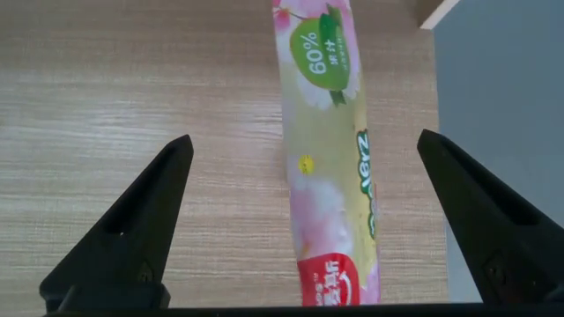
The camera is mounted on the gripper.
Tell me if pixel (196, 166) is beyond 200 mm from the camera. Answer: yes
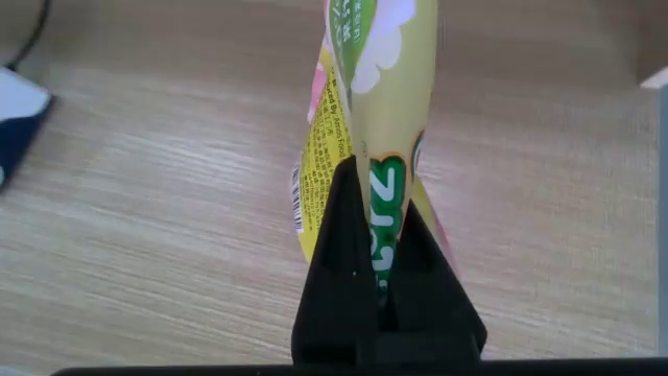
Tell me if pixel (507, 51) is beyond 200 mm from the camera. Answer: yes
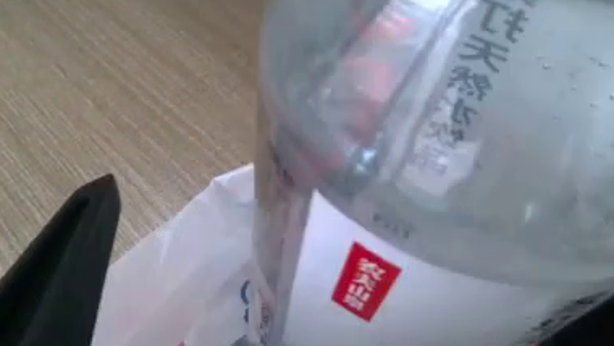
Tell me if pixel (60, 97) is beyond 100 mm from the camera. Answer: yes
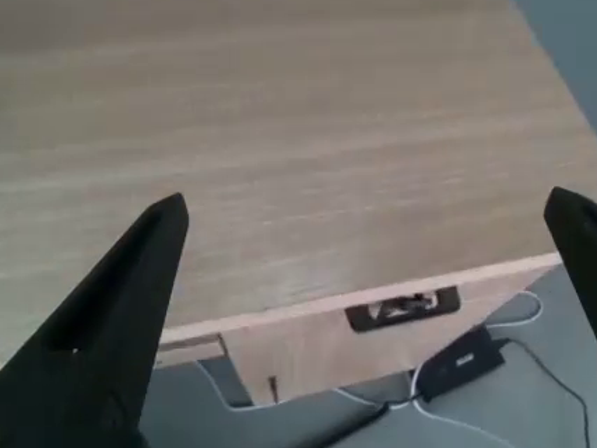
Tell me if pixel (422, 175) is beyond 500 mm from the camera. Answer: no
